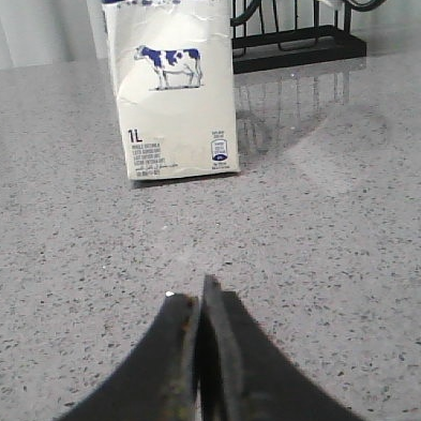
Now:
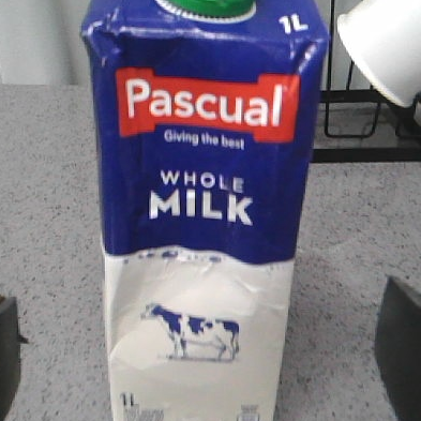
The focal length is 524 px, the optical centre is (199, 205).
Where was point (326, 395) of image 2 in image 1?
[279, 154]
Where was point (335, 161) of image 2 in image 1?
[289, 65]
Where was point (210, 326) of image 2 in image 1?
[180, 56]
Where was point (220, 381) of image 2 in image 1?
[194, 109]
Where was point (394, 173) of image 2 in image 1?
[335, 65]
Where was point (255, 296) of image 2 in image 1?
[206, 25]
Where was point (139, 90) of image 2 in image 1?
out of view
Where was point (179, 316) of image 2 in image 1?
[159, 52]
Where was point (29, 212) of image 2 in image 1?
[48, 117]
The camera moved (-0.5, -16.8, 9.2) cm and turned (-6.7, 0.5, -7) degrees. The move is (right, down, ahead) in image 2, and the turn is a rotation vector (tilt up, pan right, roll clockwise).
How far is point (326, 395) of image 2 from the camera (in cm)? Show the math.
Same point in image 1: (279, 154)
Lens distortion: small
With the camera's turn undone = (279, 154) rotated by (6.7, -0.5, 7) degrees = (285, 102)
Shift in y = 102 - 395 = -293 px
Pixels from centre = 102 - 205 = -103 px
Depth = (focal length × move down - pixels from centre × move ahead) / shift = (524 × (-16.8) - (-103) × 9.2) / (-293) = (-8803.2 - (-947.6)) / (-293) = -7855.6 / (-293) = 26.8 cm
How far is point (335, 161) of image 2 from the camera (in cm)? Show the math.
Same point in image 1: (289, 65)
Lens distortion: small
With the camera's turn undone = (289, 65) rotated by (6.7, -0.5, 7) degrees = (308, 10)
Shift in y = 10 - 161 = -151 px
Pixels from centre = 10 - 205 = -195 px
Depth = (focal length × move down - pixels from centre × move ahead) / shift = (524 × (-16.8) - (-195) × 9.2) / (-151) = (-8803.2 - (-1794)) / (-151) = -7009.2 / (-151) = 46.4 cm
